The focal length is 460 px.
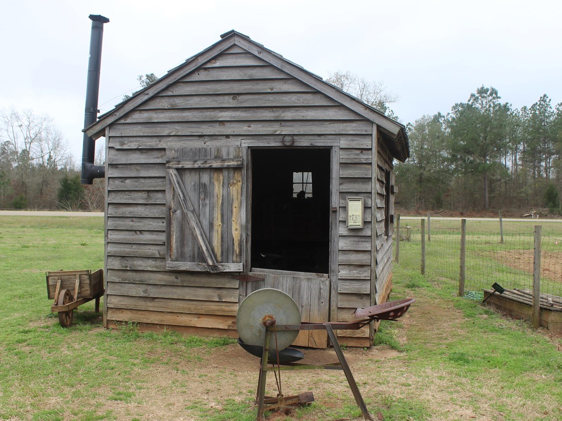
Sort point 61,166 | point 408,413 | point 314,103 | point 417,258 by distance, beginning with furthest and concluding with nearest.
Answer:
point 61,166
point 417,258
point 314,103
point 408,413

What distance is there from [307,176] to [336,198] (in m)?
5.82

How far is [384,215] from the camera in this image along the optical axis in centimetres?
786

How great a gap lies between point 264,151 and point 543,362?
22.8ft

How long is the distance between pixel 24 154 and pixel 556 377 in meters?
51.7

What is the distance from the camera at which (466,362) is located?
5.38 m

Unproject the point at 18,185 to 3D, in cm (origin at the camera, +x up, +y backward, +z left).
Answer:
(237, -4341, 2525)

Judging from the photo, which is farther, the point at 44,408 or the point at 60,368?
the point at 60,368

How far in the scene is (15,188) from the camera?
4313 centimetres

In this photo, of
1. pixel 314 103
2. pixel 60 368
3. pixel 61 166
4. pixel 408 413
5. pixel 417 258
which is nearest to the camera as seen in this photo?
pixel 408 413

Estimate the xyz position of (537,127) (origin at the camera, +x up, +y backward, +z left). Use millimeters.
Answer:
(8368, -46423, -25812)

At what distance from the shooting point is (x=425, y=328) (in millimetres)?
7188

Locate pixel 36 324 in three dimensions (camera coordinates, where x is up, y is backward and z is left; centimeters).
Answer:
(-176, -699, 377)

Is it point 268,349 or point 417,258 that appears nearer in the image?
point 268,349

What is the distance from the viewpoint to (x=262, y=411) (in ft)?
12.7

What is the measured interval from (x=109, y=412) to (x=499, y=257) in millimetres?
13603

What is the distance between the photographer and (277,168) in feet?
38.2

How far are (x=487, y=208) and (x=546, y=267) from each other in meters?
33.6

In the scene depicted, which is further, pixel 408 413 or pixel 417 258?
pixel 417 258

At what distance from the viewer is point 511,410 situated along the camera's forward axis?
4.07 meters

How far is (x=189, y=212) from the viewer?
6.31 m

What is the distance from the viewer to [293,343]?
6.28 metres

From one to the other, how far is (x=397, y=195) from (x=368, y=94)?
578 inches
